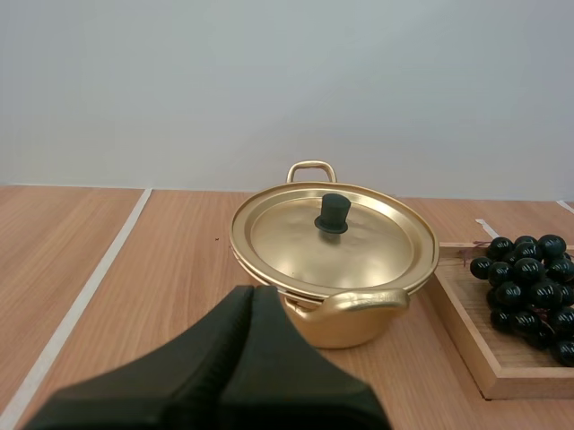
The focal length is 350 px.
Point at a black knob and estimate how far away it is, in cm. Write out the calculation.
Pixel: (332, 221)
Edges: (330, 232), (335, 194)
Size in pixels = sqrt((335 - 330)^2 + (232 - 194)^2) = 38 px
Physical size ≈ 3.0 cm
Depth = focal length * physical size / size in pixels = 350 * 3.0 / 38 = 27.6 cm
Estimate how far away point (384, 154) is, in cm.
47.1
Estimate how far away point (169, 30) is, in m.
0.377
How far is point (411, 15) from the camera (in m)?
0.383
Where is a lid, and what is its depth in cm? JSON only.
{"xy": [319, 239], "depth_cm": 26.7}
